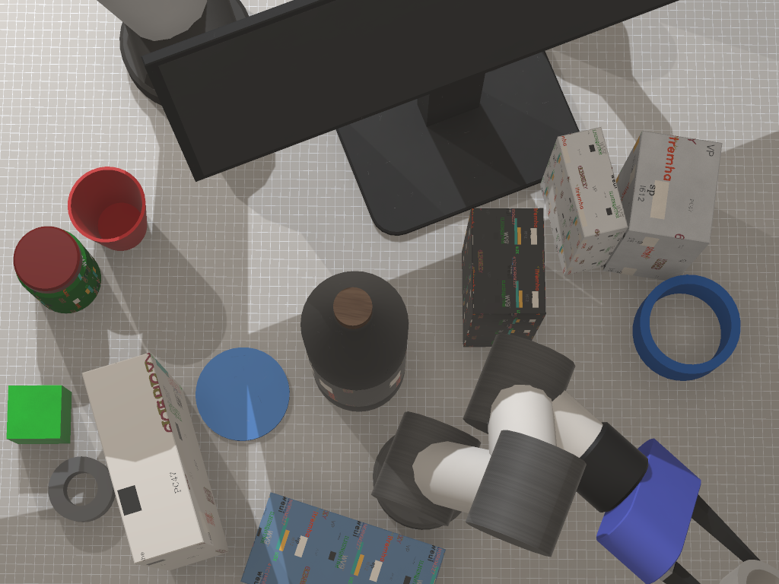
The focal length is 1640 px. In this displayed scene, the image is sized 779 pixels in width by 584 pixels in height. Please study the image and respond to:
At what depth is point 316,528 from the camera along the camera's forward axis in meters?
1.496

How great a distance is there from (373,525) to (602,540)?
0.247 m

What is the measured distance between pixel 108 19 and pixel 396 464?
0.555 metres

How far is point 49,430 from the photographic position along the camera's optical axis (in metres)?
1.501

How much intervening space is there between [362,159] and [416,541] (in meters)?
0.372

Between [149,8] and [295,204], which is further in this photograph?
[295,204]

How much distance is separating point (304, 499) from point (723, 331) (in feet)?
1.400

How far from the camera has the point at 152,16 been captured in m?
1.413

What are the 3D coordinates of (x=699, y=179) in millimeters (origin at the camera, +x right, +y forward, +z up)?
(268, 1420, 98)

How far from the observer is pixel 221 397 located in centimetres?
155.2

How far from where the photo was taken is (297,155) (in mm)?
1602

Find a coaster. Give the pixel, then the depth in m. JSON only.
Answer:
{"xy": [242, 394], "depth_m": 1.553}

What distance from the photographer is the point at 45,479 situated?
5.057 ft

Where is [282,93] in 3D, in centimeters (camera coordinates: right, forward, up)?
(-8.5, 130.5, 15.8)

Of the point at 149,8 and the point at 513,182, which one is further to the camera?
the point at 513,182

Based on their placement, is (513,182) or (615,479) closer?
(615,479)

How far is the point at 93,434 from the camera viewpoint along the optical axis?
1.549m

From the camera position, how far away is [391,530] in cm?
153.3
